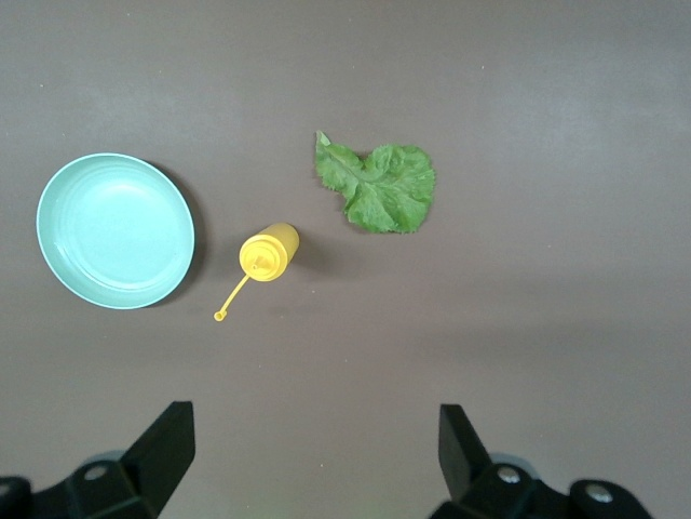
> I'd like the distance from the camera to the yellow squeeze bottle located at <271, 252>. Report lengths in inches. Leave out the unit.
15.8
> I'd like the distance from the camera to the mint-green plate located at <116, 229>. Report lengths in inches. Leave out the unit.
21.4
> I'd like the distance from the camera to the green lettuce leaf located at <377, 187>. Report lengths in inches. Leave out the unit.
20.9
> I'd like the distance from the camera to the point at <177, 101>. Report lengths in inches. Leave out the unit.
20.3
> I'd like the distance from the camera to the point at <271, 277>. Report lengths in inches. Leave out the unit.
16.1
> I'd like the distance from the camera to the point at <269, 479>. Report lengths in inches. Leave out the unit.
24.7
